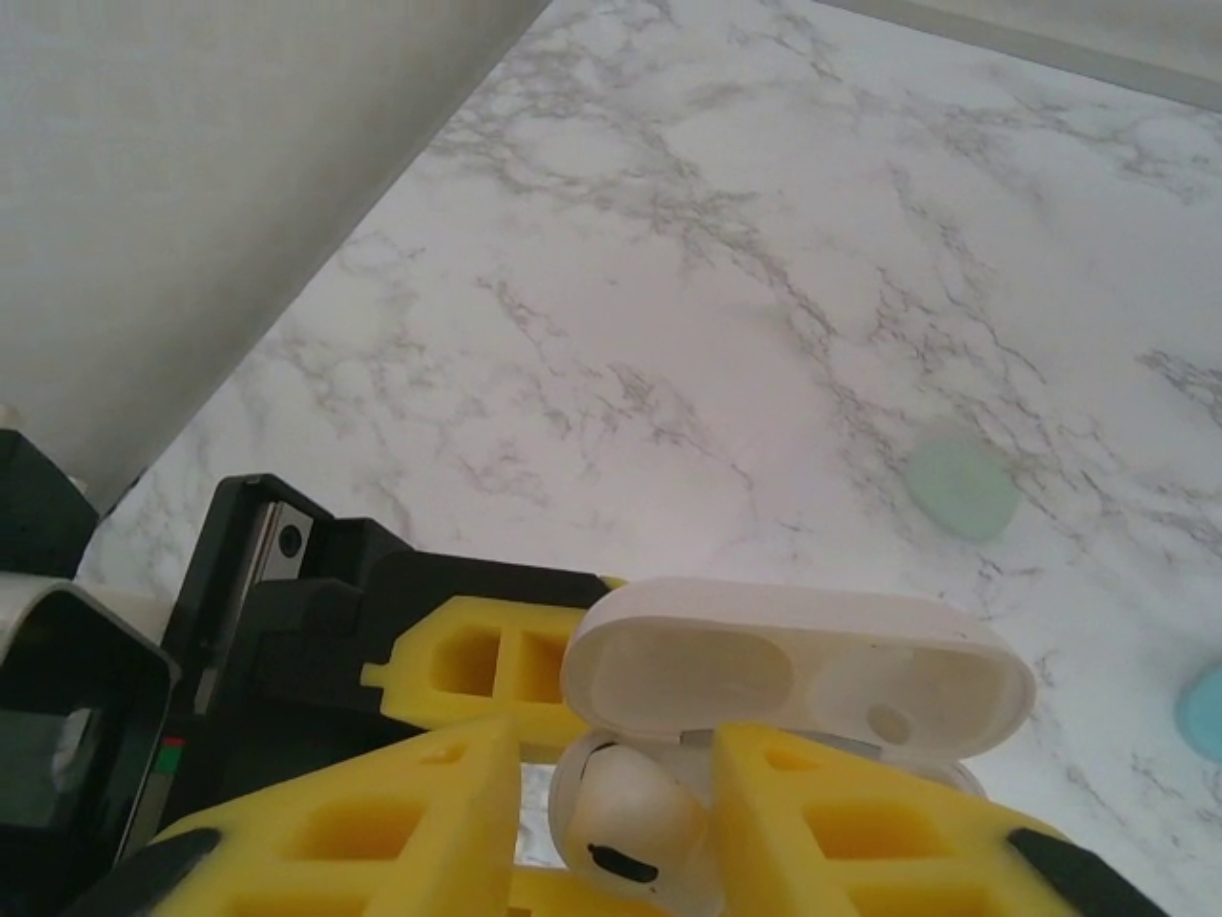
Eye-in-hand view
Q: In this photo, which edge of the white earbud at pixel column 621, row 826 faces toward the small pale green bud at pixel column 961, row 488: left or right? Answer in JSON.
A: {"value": "right"}
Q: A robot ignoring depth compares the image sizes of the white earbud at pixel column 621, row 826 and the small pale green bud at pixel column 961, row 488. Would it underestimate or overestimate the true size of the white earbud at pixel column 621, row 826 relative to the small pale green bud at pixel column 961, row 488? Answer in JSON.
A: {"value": "overestimate"}
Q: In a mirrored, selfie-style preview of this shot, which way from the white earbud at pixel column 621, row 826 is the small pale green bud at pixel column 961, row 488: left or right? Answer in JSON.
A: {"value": "left"}
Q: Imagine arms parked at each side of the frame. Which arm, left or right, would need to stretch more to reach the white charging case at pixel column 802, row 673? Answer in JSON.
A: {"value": "left"}
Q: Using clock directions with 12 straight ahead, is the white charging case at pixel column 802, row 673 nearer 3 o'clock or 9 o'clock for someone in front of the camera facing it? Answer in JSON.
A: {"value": "9 o'clock"}
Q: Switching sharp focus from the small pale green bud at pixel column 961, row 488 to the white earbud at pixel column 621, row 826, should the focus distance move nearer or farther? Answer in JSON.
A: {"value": "nearer"}
